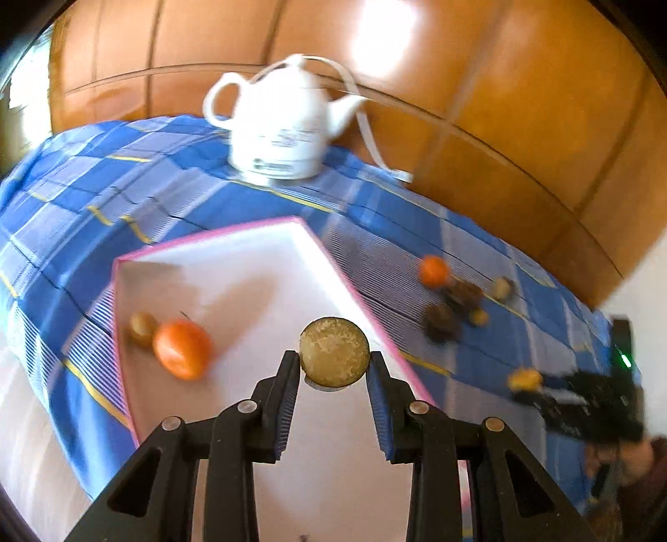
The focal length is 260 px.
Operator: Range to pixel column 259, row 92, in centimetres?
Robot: 25.8 cm
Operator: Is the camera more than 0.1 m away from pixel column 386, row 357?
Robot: yes
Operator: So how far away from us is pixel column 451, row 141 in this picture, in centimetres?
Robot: 39.9 cm
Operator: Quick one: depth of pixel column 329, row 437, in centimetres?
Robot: 16.1 cm
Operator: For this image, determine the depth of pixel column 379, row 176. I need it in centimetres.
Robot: 46.7 cm
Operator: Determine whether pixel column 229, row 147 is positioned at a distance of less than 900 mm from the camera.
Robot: yes
